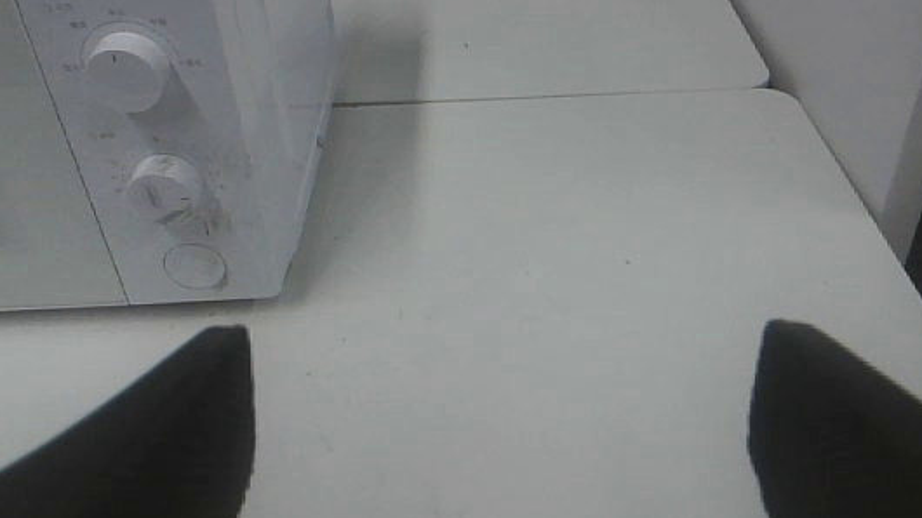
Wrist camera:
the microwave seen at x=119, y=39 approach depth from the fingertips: 12.6 inches
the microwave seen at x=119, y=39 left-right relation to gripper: left
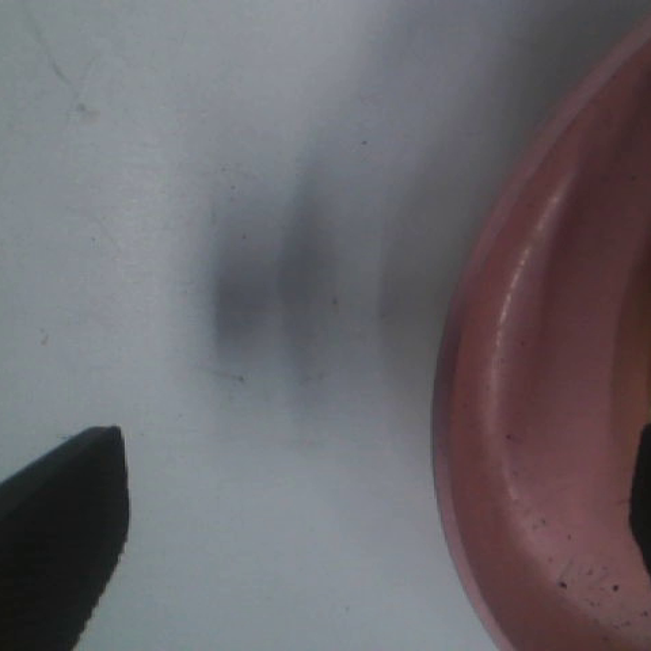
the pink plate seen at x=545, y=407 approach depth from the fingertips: 1.6 inches
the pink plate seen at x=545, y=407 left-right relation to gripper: right
